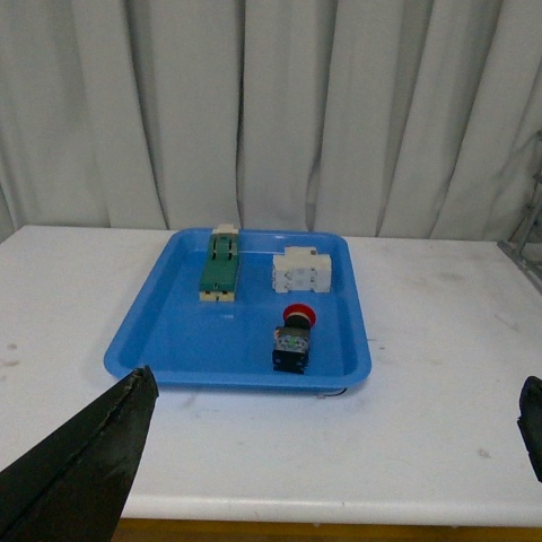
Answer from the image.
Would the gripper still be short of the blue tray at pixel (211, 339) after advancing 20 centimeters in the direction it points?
yes
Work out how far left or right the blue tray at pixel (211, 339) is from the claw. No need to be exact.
I'd say 10 centimeters left.
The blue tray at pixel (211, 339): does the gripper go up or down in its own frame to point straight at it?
Go down.
